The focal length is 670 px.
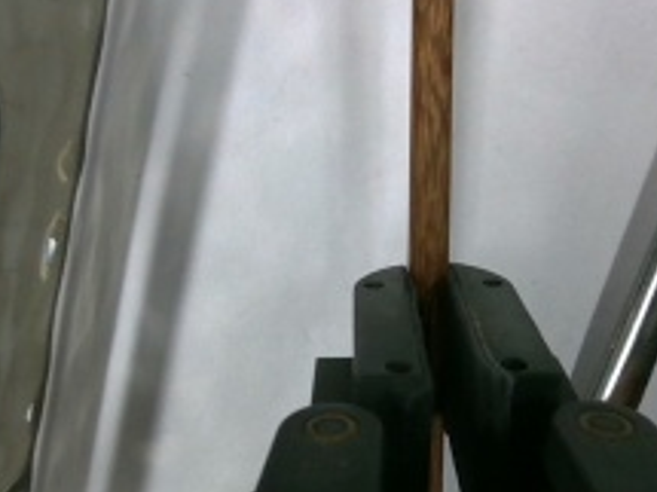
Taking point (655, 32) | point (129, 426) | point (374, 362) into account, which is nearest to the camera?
point (374, 362)

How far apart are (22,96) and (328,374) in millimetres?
59

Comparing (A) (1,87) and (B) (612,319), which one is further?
(B) (612,319)

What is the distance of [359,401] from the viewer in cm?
7.4

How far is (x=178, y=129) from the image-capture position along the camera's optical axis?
124 mm

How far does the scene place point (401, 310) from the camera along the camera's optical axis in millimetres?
88

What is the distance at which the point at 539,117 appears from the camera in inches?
4.58

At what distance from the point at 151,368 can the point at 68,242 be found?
0.092ft

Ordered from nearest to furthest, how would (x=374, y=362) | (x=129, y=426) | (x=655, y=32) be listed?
1. (x=374, y=362)
2. (x=655, y=32)
3. (x=129, y=426)

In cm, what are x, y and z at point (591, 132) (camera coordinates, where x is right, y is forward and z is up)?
(4.7, 11.6, 2.0)

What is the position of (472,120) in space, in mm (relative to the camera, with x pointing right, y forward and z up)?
(26, 118, 22)

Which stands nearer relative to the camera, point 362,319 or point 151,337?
point 362,319

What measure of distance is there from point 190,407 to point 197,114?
0.056 meters

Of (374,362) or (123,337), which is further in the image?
(123,337)

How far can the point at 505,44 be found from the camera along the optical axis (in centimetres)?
11.5

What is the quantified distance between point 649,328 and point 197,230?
86 millimetres

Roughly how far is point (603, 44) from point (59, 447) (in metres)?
0.128

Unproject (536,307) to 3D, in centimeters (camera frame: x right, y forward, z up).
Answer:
(3.9, 12.1, -1.1)

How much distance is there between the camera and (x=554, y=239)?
11.9 centimetres

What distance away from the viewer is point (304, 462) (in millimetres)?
64

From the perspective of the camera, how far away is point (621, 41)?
0.113 metres

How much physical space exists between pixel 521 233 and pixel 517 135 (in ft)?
0.058

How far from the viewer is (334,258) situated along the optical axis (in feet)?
0.406
